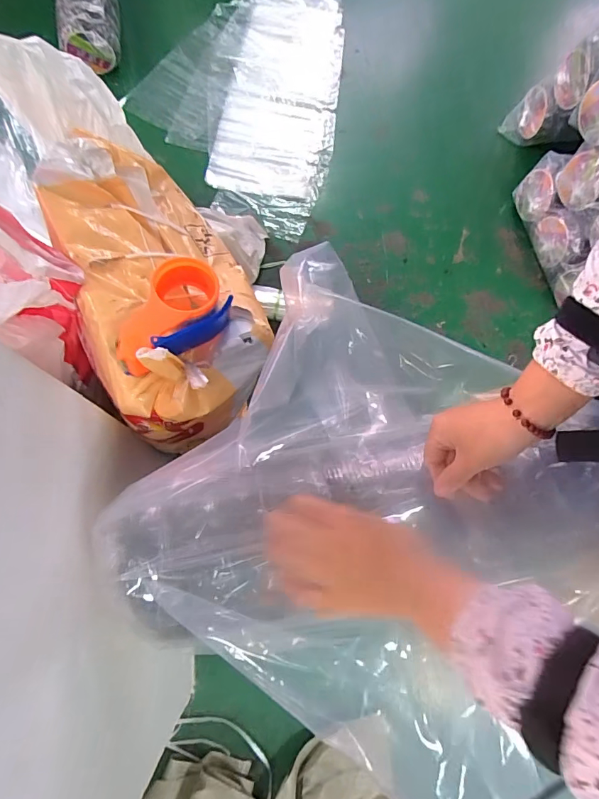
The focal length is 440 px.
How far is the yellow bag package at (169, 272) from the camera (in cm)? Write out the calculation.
Edges: (72, 137), (234, 419)
Physical size ~ 42.4 cm
Size in pixels = sqrt((234 - 72)**2 + (419 - 137)**2) = 325 px
Distance = focal length * physical size / size in pixels = 440 * 42.4 / 325 = 57.4 cm
